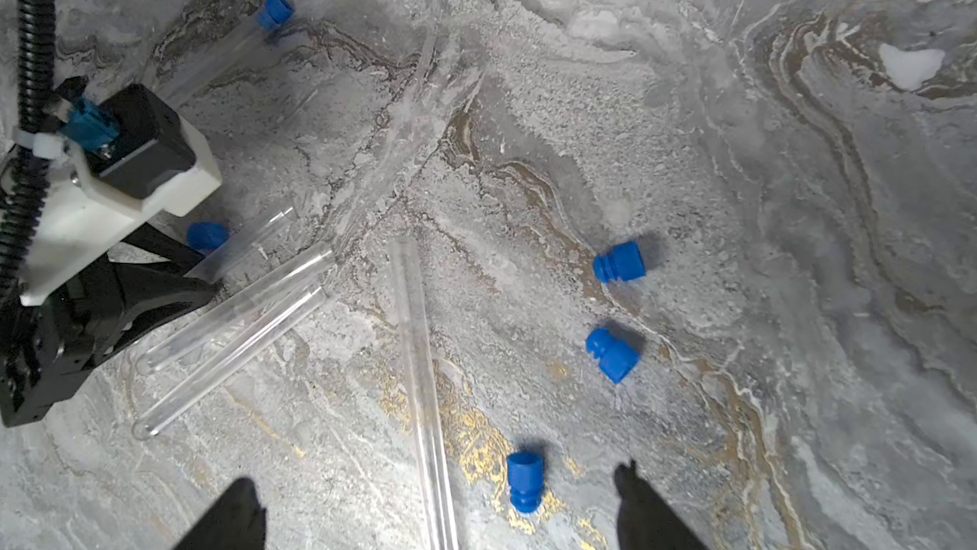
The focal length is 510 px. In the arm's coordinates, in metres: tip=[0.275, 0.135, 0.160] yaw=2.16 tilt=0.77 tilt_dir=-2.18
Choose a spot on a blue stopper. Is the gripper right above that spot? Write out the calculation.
Blue stopper: at (526, 463)
Where the gripper would land: (559, 420)
Error right in the picture ≈ -0.013 m
Error up in the picture ≈ -0.016 m
Picture right, in the arm's axes = (cos(yaw), sin(yaw)) = (cos(2.16), sin(2.16)) = (-0.556, 0.831)
Picture up, in the arm's axes = (-sin(yaw), cos(yaw)) = (-0.831, -0.556)
Move = error right * picture right + error up * picture up = -0.013 * (-0.556, 0.831) + (-0.016) * (-0.831, -0.556) = (0.021, -0.002) m
Goal = tip + move = (0.275, 0.135) + (0.021, -0.002) = (0.296, 0.133) m
Length of the move = sqrt(0.021^2 + (-0.002)^2) = 0.021 m
Lined up (within 0.02 m)? 0.021 >= 0.02, so no
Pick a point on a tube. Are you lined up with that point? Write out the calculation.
Tube: at (419, 380)
Where the gripper would land: (559, 420)
Error right in the picture ≈ -0.069 m
Error up in the picture ≈ 0.015 m
Picture right, in the arm's axes = (cos(yaw), sin(yaw)) = (cos(2.16), sin(2.16)) = (-0.556, 0.831)
Picture up, in the arm's axes = (-sin(yaw), cos(yaw)) = (-0.831, -0.556)
Move = error right * picture right + error up * picture up = -0.069 * (-0.556, 0.831) + 0.015 * (-0.831, -0.556) = (0.026, -0.066) m
Goal = tip + move = (0.275, 0.135) + (0.026, -0.066) = (0.301, 0.069) m
Length of the move = sqrt(0.026^2 + (-0.066)^2) = 0.071 m
Lined up (within 0.02 m)? 0.071 >= 0.02, so no
